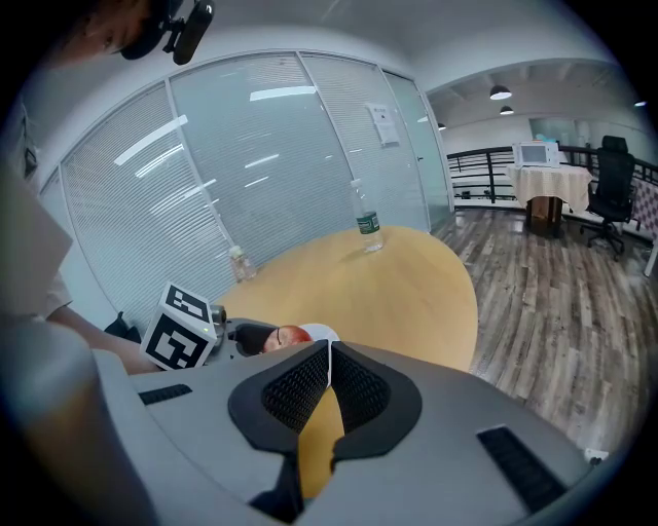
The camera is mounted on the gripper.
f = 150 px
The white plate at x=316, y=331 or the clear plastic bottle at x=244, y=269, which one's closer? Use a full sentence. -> Of the white plate at x=316, y=331 and the clear plastic bottle at x=244, y=269, the one nearer the lens is the white plate.
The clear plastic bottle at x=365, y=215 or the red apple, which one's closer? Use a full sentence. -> When the red apple and the clear plastic bottle at x=365, y=215 are compared by distance to the camera, the closer is the red apple.
